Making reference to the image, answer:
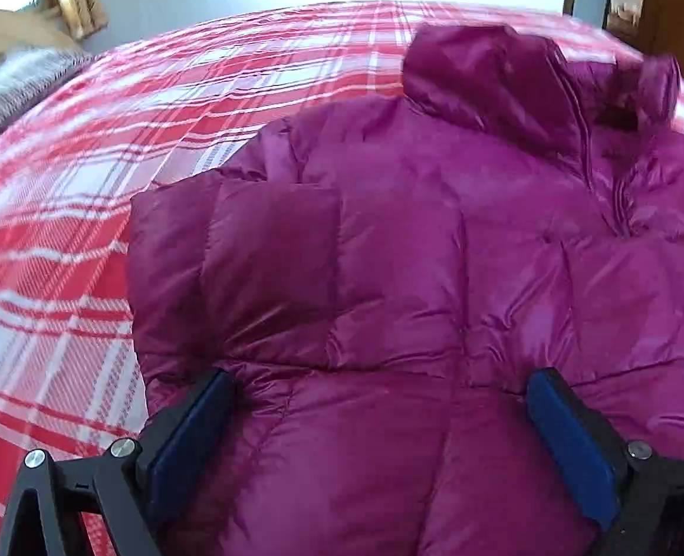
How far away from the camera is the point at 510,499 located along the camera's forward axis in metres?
0.074

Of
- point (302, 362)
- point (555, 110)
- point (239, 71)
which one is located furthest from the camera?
point (239, 71)

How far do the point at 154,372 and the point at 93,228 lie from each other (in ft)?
0.512

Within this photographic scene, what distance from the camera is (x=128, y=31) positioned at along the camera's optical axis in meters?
1.454

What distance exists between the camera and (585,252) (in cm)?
11.7

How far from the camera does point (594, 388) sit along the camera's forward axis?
9.3cm

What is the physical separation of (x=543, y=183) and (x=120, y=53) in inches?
46.14

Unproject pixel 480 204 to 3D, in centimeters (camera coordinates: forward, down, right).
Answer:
(13.8, -3.0, 5.6)

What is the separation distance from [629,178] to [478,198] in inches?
4.13

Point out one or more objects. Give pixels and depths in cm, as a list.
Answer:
- magenta puffer jacket (434, 245): 12.1 cm

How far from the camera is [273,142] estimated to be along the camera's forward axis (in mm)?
177

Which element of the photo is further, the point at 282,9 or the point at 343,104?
the point at 282,9

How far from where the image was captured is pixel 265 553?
70 mm

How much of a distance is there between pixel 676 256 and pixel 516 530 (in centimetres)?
13.7

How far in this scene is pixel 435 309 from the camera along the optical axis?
11.3 centimetres

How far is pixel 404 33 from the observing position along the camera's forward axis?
451 millimetres

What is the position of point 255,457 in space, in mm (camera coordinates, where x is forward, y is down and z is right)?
(94, 52, -26)

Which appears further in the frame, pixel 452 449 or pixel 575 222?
pixel 575 222
